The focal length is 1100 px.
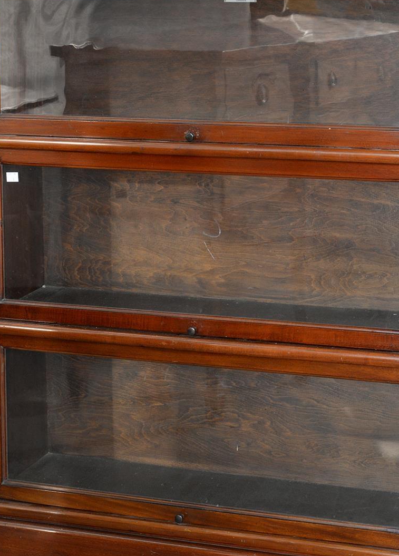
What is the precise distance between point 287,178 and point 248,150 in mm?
121

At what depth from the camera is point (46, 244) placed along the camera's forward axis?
8.46 feet

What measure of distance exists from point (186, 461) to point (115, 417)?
0.67 feet

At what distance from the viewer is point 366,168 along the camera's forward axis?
220cm

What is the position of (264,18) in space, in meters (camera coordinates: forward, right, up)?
(2.25, 0.13, 0.53)

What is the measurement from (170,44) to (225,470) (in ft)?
3.23

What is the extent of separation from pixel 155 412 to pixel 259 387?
0.27 m

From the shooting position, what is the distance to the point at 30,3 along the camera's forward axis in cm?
240

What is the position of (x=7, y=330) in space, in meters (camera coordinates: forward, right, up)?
(2.53, -0.44, -0.12)

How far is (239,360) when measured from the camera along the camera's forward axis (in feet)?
7.83

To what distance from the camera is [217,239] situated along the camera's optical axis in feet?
8.04

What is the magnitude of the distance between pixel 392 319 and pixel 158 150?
609 millimetres

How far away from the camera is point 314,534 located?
2.37 meters

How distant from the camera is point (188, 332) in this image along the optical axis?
94.5 inches

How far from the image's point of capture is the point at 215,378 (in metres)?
2.50

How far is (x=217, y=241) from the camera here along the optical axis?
8.05 ft

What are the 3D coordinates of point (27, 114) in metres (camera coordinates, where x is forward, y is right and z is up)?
(2.45, -0.38, 0.36)

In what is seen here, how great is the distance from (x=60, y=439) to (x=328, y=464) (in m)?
0.66
